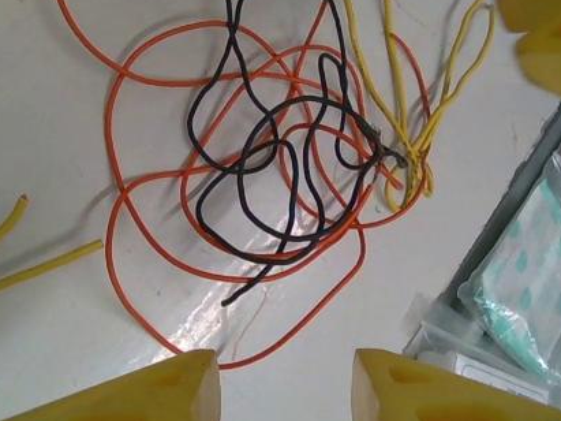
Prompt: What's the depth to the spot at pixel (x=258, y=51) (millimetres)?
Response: ~203 mm

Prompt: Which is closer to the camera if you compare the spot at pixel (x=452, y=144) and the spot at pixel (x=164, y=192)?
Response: The spot at pixel (x=164, y=192)

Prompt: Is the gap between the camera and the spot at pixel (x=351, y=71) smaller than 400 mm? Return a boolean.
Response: True

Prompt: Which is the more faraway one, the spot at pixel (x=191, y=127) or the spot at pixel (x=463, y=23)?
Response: The spot at pixel (x=463, y=23)

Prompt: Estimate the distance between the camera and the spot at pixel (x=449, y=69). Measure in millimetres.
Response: ~255 mm

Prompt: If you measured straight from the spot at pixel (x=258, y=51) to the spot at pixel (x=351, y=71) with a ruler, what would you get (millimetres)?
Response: ~43 mm

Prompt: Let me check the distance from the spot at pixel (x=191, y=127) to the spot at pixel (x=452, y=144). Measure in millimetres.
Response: ~136 mm

